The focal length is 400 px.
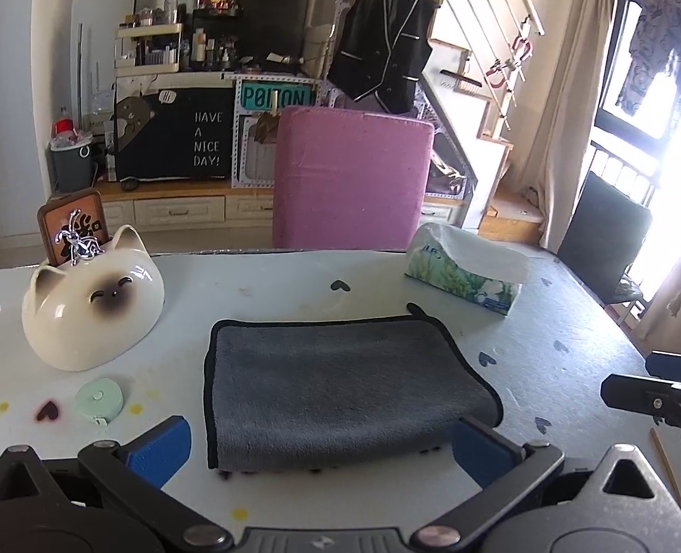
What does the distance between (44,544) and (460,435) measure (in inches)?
5.10

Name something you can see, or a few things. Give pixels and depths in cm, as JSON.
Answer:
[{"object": "white heart-dotted table", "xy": [270, 286], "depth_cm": 52.3}]

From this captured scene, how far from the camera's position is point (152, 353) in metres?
0.391

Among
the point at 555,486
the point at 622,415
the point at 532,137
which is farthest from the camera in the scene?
the point at 532,137

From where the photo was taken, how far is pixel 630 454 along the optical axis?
7.2 centimetres

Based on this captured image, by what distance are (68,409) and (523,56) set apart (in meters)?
2.413

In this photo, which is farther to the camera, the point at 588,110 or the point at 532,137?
the point at 532,137

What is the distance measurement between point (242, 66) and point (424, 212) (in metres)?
1.330

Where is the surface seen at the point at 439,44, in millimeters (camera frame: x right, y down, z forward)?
(499, -1169, 1694)

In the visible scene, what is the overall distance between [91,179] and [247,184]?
2.768 feet

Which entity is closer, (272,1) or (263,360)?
(263,360)

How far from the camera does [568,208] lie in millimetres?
2468

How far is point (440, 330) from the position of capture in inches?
18.68

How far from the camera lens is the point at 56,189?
168.3 cm

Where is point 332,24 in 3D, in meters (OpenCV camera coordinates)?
(-0.022, -1.178, 1.573)

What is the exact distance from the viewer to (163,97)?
1608mm

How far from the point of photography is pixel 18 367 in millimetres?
327

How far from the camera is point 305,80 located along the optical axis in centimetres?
171.4
